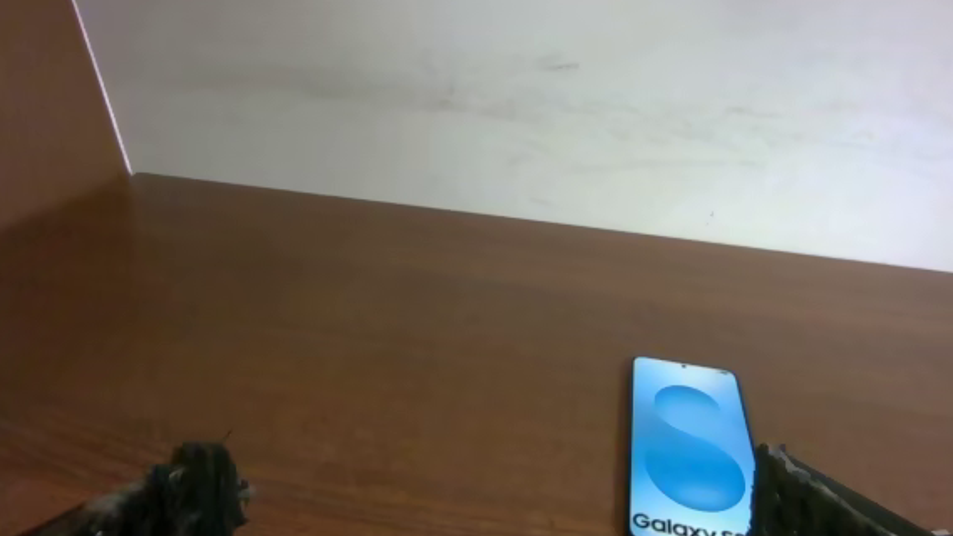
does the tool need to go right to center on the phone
yep
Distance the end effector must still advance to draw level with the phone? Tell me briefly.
Approximately 184 mm.
